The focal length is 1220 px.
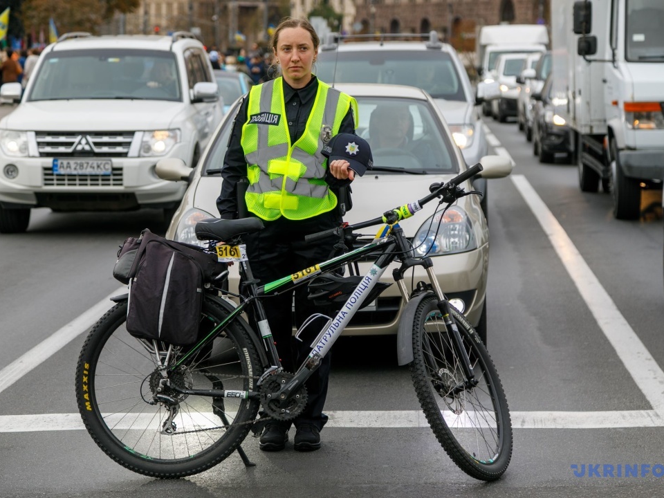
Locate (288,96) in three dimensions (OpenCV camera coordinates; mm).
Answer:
(-179, -623, 4970)

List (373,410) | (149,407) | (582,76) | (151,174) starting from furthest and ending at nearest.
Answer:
(582,76) → (151,174) → (373,410) → (149,407)

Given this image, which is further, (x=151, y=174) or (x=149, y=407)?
(x=151, y=174)

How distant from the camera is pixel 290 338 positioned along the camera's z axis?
17.2ft

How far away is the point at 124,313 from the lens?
15.6 feet

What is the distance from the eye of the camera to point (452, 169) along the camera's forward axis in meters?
7.57

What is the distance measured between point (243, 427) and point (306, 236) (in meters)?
0.80

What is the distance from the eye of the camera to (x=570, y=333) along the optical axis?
25.2ft

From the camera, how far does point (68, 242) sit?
11897 millimetres

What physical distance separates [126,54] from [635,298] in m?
6.87

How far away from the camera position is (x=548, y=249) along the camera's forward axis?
11.3m

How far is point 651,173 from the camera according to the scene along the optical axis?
40.3 feet

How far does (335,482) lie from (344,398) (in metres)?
1.34

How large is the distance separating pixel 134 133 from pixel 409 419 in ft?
22.8

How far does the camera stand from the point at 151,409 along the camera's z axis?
192 inches

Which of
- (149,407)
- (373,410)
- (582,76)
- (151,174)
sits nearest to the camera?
(149,407)

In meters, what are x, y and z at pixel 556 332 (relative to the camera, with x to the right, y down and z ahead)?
(1.42, 0.53, 7.70)

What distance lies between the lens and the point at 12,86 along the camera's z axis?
12810mm

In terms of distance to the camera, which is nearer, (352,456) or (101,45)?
(352,456)

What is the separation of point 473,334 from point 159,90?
872cm

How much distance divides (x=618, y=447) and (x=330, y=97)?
1935 millimetres

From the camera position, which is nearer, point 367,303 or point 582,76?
point 367,303

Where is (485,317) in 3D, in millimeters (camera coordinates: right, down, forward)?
(878, 393, 6926)
